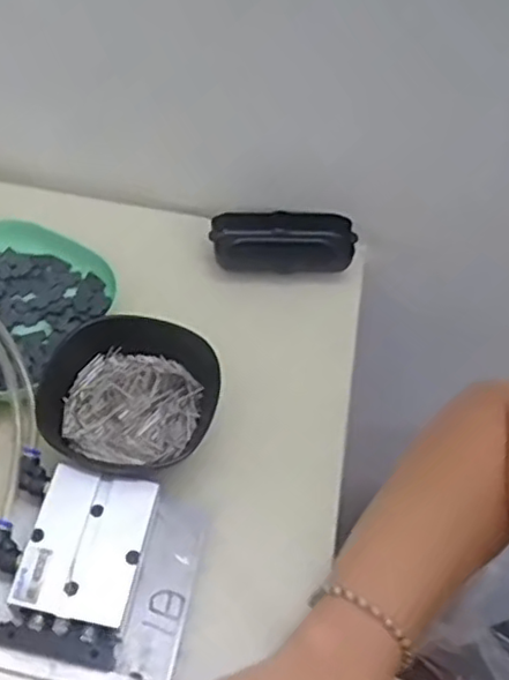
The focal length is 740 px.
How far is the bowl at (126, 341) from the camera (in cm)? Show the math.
Edges: (35, 395), (220, 395)
Actual size ≈ 11.8 cm
Size in the image = 220 − 35 = 185 px
Depth = focal length × actual size / size in the image = 740 × 11.8 / 185 = 47.2 cm
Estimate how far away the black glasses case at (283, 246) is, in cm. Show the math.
Edges: (210, 241), (357, 241)
Actual size ≈ 11.4 cm
Size in the image = 357 − 210 = 147 px
Depth = focal length × actual size / size in the image = 740 × 11.4 / 147 = 57.4 cm
